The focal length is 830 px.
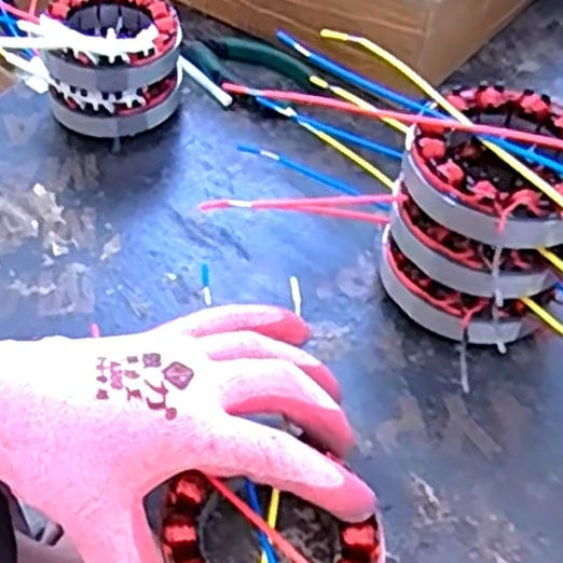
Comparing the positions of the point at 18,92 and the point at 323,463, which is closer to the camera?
the point at 323,463

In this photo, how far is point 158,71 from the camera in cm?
48.6

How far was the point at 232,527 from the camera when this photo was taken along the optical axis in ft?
1.226

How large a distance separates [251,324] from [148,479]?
0.278 feet

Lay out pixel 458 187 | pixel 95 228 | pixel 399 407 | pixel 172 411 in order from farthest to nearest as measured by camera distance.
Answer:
pixel 95 228 → pixel 399 407 → pixel 458 187 → pixel 172 411

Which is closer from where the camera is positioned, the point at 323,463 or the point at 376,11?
the point at 323,463

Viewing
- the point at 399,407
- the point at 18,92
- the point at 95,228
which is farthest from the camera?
the point at 18,92

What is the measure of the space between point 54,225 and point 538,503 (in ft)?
0.925

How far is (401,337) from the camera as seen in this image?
0.444 metres

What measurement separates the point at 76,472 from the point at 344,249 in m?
0.220

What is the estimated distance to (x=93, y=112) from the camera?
0.500m

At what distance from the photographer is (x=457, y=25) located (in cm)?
52.7

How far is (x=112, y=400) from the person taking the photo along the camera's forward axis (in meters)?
0.312

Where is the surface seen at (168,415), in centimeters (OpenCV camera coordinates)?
(-4.3, 4.9, 31.5)

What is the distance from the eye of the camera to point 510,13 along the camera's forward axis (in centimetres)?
61.3

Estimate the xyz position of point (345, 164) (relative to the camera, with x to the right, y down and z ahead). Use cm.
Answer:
(3.8, -7.2, 51.8)

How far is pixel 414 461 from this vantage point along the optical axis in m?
0.403

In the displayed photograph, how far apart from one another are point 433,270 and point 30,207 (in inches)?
9.24

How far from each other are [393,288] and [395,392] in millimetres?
59

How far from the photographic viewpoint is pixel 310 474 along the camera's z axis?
1.082ft

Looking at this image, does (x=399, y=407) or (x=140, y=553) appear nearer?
(x=140, y=553)

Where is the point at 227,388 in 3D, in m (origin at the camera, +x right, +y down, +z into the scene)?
(-0.022, 0.041, 0.333)

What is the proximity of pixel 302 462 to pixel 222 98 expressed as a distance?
0.952 ft
